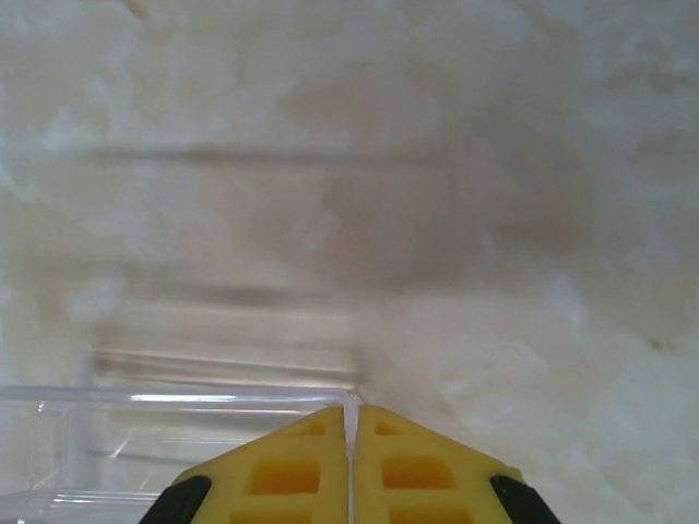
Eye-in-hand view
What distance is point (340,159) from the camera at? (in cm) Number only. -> 14.0
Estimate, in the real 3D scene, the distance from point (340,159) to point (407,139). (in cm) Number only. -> 2.3
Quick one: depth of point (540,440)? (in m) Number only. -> 0.136
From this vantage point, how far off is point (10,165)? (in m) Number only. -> 0.154
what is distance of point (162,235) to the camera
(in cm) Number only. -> 14.8
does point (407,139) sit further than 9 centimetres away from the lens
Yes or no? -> Yes
